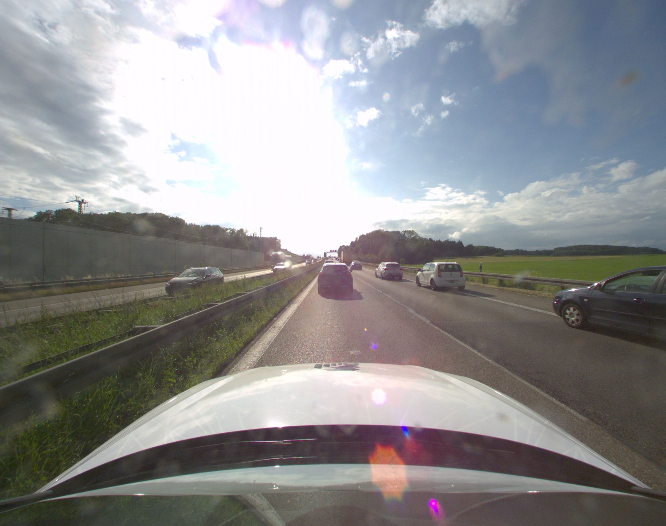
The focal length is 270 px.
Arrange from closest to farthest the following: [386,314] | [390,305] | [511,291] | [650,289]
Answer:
[650,289] < [386,314] < [390,305] < [511,291]

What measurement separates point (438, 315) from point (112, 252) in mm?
36811

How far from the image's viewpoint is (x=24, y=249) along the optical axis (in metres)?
22.3

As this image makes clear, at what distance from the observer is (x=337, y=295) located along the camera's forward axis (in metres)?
12.2

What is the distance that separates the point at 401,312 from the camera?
8083mm

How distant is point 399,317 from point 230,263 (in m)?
66.1

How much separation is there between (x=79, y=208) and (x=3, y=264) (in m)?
37.8

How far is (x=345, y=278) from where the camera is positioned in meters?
12.6

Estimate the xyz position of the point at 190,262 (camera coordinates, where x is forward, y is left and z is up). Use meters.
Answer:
(48.54, 25.30, 0.07)

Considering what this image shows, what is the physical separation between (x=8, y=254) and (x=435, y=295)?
31.1 meters

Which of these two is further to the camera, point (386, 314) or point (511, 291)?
point (511, 291)

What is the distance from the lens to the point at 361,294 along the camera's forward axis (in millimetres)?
12743

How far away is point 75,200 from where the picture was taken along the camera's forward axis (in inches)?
1949

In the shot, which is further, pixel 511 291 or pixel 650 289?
pixel 511 291

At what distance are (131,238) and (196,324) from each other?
37903 millimetres

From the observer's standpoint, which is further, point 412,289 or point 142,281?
point 142,281

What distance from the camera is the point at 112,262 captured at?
102 ft

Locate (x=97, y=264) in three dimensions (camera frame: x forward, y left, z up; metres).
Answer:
(29.16, 25.17, -0.18)

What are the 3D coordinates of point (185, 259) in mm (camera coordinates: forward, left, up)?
(46951, 25310, 556)

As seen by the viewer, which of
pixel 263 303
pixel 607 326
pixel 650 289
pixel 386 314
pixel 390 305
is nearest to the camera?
pixel 650 289

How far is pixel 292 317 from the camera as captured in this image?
24.7ft

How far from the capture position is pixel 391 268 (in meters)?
21.9

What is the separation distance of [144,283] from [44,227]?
29.1 feet
